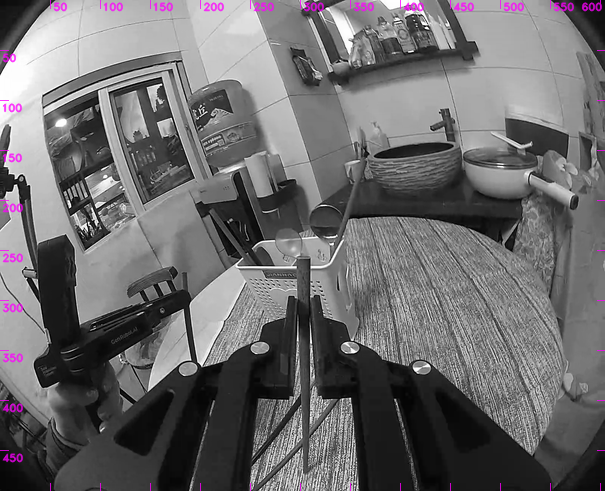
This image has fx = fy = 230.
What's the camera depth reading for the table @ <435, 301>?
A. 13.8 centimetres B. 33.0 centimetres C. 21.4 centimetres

B

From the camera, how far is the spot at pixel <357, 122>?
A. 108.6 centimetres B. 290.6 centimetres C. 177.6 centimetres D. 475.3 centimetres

A

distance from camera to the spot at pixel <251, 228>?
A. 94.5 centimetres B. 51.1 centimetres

A

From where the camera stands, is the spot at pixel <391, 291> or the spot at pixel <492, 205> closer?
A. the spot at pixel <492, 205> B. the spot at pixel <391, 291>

B

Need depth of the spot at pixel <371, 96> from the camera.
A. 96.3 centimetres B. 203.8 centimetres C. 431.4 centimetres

A

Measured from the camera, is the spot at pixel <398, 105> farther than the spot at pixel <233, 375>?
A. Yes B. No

A

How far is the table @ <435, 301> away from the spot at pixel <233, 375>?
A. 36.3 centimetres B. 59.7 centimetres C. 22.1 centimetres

A

